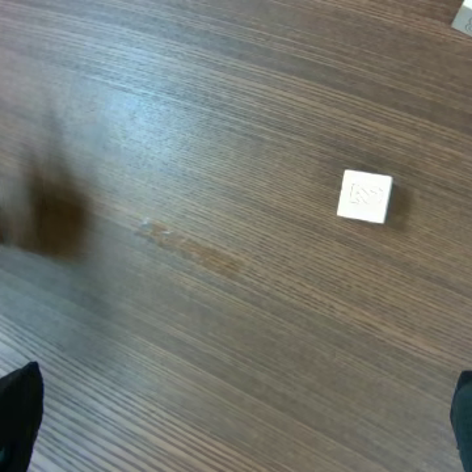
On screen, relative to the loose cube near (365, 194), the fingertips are lower.
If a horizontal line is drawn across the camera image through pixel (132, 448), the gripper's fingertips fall above it.
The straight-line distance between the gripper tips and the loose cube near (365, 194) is 20.5 cm.
